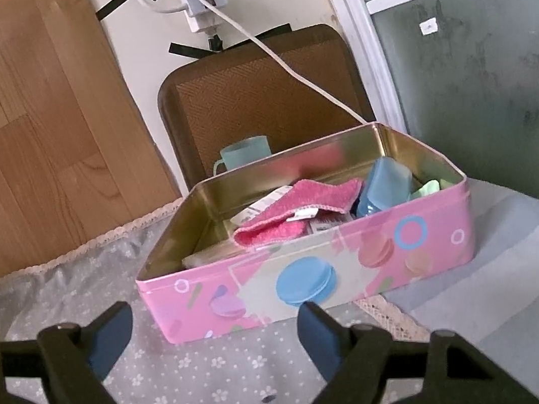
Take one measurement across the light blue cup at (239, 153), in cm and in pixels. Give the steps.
True size ≈ 9.1 cm
Opposite edges: (215, 162), (268, 143)
Size in the image = √((268 − 215)² + (162 − 143)²) = 56 px
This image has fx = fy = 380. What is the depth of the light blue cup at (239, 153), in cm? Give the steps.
Depth = focal length × true size / size in the image = 380 × 9.1 / 56 = 61.8 cm
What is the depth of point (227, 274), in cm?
28.8
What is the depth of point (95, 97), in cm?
57.3
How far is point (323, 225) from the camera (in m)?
0.33
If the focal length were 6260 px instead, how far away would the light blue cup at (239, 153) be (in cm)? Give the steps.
Depth = focal length × true size / size in the image = 6260 × 9.1 / 56 = 1017.2 cm
